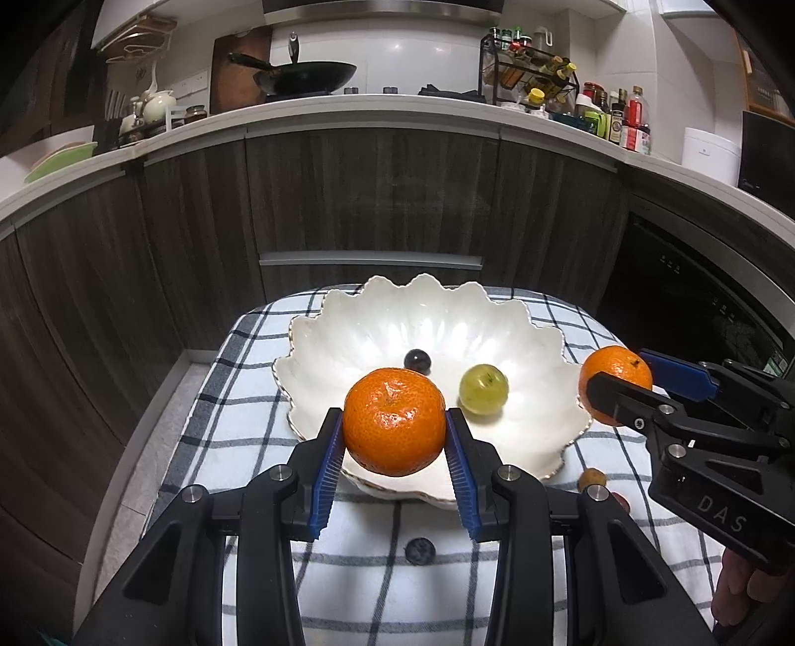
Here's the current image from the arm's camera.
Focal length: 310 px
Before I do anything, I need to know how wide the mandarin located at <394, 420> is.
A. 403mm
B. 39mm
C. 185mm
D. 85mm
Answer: B
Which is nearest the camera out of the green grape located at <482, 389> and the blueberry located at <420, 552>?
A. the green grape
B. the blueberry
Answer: B
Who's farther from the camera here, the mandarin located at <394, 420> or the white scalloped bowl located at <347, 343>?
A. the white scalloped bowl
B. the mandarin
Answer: A
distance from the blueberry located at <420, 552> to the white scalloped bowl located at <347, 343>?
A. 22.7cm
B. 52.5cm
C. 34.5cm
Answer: A
